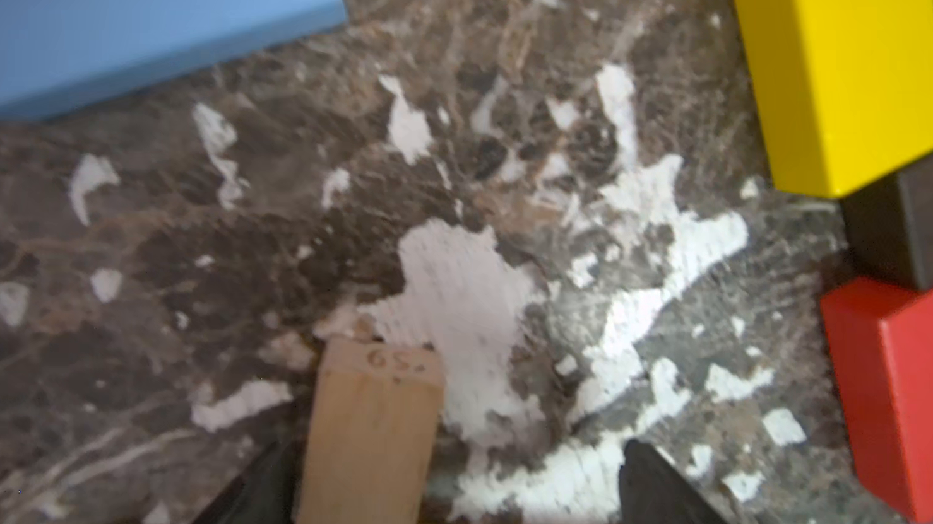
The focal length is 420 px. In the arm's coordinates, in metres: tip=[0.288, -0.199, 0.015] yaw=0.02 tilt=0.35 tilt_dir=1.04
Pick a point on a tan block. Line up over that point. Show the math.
Tan block: at (367, 471)
Going straight down, the gripper lands at: (453, 442)
Error right in the picture ≈ -0.020 m
Error up in the picture ≈ 0.007 m (measured in the arm's xy plane; from this camera angle, the point appears below the landing spot)
Picture right, in the arm's axes = (cos(yaw), sin(yaw)) = (cos(0.02), sin(0.02)) = (1.000, 0.020)
Picture up, in the arm's axes = (-sin(yaw), cos(yaw)) = (-0.020, 1.000)
Move = error right * picture right + error up * picture up = -0.020 * (1.000, 0.020) + 0.007 * (-0.020, 1.000) = (-0.020, 0.007) m
New position = tip + move = (0.288, -0.199) + (-0.020, 0.007) = (0.268, -0.192) m
Distance to move = sqrt((-0.020)^2 + 0.007^2) = 0.021 m
Already lined up (within 0.02 m)? 0.021 >= 0.02, so no
